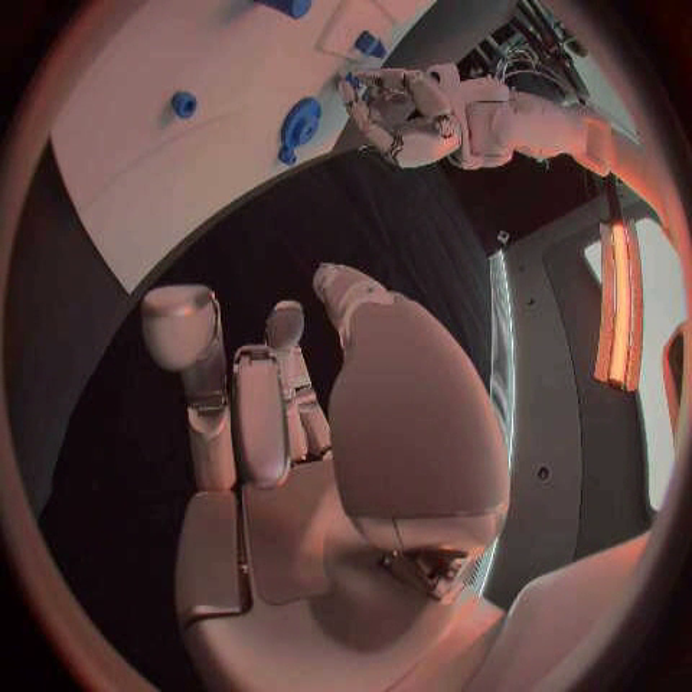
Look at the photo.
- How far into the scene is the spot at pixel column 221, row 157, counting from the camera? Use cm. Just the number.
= 13.2
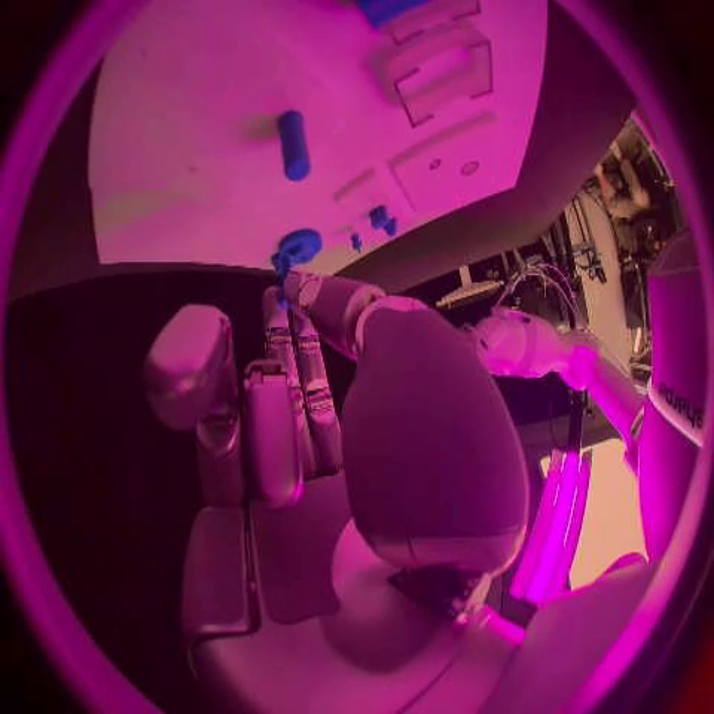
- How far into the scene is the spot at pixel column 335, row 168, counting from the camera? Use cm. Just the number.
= 15.5
